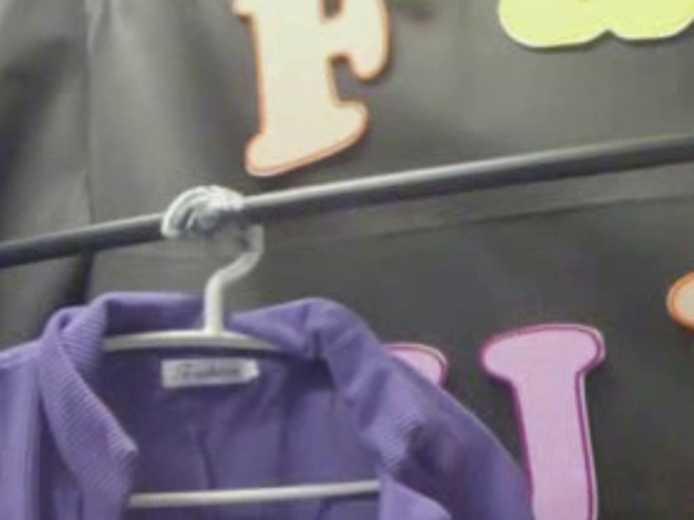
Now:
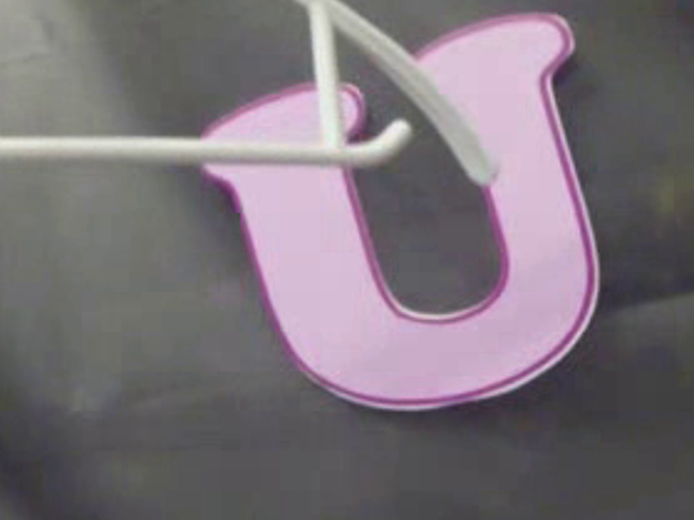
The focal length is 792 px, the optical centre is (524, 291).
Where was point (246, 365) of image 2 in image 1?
out of view
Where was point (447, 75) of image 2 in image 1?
[503, 365]
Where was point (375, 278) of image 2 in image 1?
hidden
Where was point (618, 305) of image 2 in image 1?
out of view
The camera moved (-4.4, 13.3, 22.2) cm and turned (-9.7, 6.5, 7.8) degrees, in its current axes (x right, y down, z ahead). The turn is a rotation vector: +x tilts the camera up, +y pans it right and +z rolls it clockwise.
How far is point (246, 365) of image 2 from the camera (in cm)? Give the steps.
Same point in image 1: out of view, so can't triangulate
Depth ≈ 58.3 cm
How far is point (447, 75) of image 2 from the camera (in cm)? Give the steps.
Same point in image 1: (503, 365)
Lens distortion: too large to triangulate
Depth ≈ 56.7 cm
